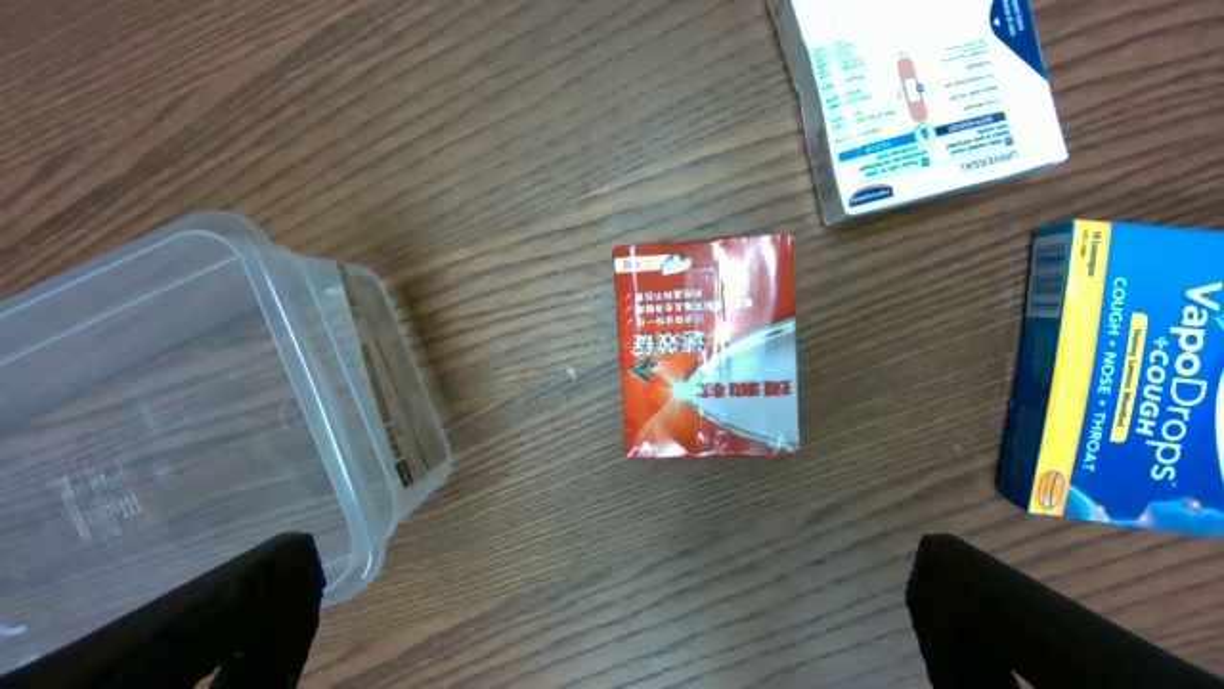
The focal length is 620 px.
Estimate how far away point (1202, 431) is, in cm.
22.2
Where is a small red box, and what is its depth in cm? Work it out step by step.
Location: (702, 289)
Edges: (703, 242), (711, 456)
Size in pixels = √((711 − 703)² + (456 − 242)²) = 214 px
Real size ≈ 8.5 cm
Depth = focal length × real size ÷ size in pixels = 620 × 8.5 ÷ 214 = 24.6 cm
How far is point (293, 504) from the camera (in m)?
0.31
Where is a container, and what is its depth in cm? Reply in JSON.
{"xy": [222, 422], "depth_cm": 31.0}
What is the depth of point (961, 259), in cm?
25.8
